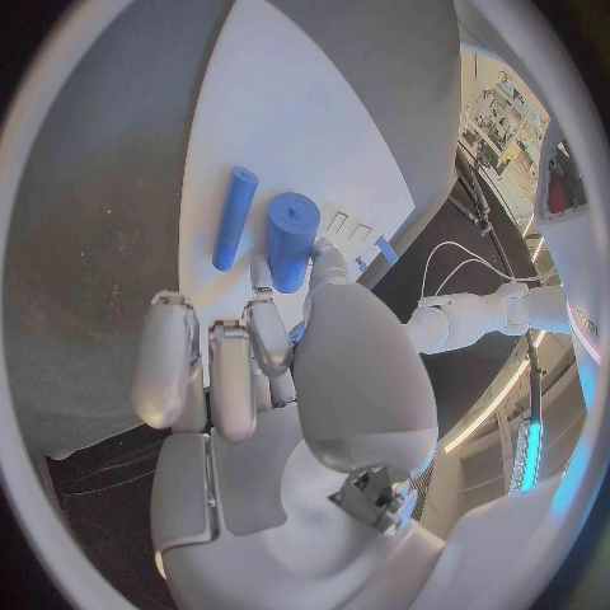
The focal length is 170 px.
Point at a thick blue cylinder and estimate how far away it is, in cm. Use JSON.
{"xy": [242, 184], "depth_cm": 7.2}
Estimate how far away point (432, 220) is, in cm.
57.1
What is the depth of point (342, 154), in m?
0.10
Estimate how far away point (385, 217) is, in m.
0.23
